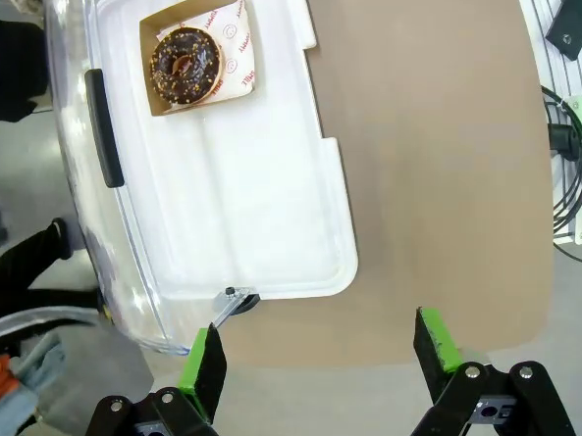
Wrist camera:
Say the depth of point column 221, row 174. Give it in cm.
The depth is 42.7 centimetres.
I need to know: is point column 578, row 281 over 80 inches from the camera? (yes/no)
No
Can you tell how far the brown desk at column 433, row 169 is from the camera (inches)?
14.5 inches from the camera.
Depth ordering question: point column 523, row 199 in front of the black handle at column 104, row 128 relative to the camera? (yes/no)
No
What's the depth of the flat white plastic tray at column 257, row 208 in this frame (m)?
0.425 metres or so.
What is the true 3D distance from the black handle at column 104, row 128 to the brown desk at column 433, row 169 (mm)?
Roughly 325 millimetres in a straight line.
